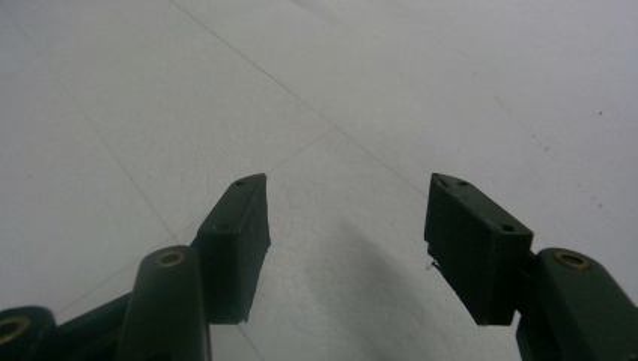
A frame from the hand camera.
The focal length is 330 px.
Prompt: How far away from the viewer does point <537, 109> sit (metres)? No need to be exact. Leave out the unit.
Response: 0.19

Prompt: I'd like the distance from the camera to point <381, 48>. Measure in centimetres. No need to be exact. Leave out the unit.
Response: 21

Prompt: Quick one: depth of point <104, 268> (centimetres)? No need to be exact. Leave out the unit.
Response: 13

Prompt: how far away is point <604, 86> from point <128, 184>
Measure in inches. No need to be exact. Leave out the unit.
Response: 11

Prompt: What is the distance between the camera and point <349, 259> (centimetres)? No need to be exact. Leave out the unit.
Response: 13

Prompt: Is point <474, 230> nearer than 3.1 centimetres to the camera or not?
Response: No

